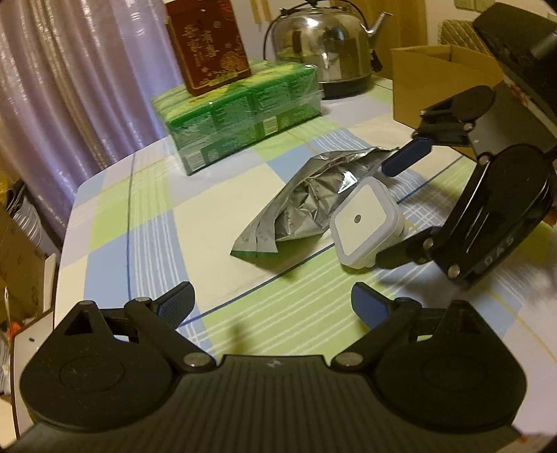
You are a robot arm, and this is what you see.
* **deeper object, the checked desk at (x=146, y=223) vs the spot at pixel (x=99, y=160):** The spot at pixel (x=99, y=160)
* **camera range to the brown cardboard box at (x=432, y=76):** 26.9 cm
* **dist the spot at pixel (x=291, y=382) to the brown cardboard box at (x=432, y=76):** 38.8 cm
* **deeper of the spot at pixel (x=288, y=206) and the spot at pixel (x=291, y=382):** The spot at pixel (x=288, y=206)
